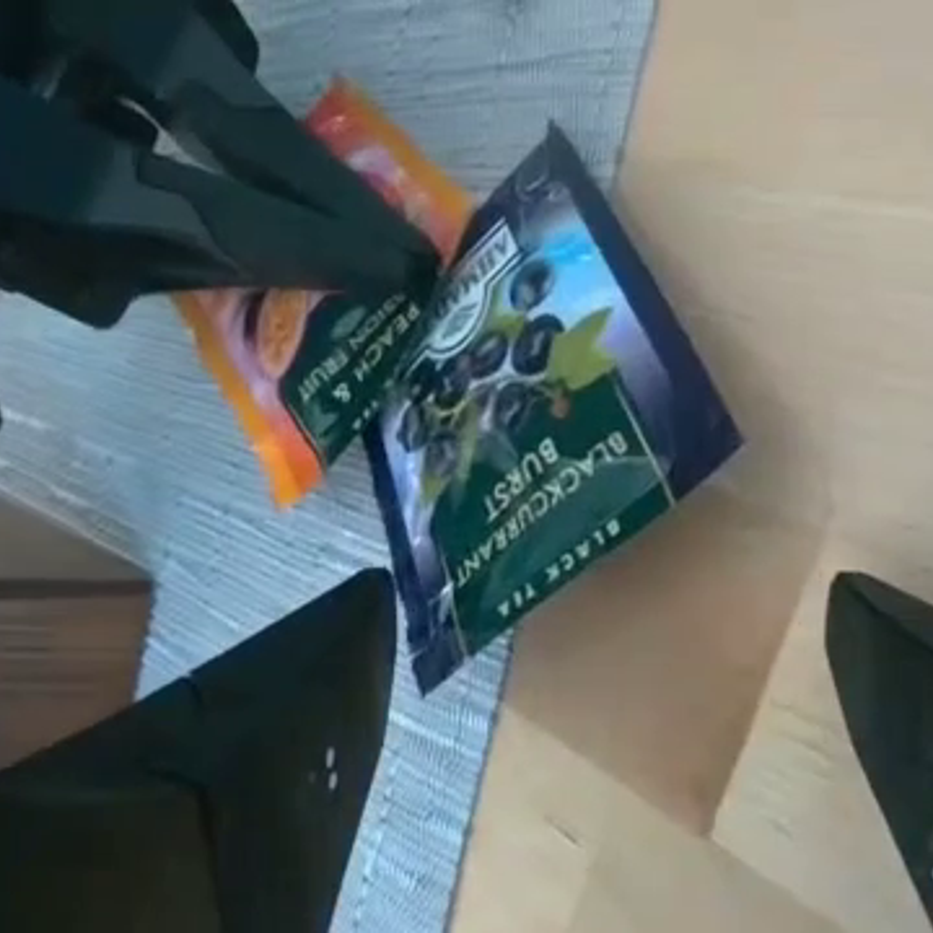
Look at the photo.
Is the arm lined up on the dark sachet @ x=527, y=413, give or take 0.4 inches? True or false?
false

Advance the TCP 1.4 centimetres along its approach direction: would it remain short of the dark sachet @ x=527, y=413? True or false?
true

